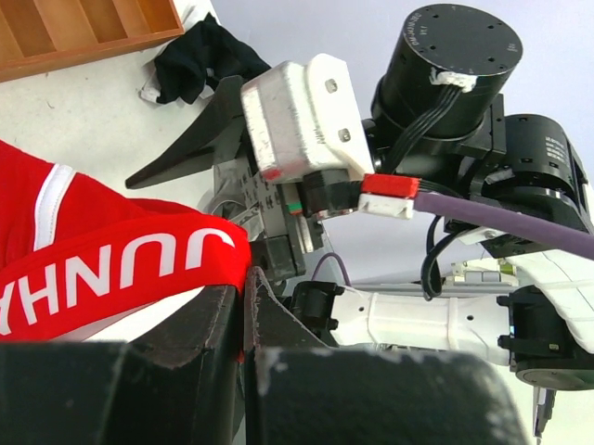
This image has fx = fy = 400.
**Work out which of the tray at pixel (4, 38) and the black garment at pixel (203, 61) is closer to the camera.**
tray

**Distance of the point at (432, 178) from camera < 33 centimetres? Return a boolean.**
true

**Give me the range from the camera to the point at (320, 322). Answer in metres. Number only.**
0.520

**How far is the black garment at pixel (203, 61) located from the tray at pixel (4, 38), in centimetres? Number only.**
22.5

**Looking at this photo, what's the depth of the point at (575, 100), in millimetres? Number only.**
557

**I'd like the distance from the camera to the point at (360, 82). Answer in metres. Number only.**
0.638

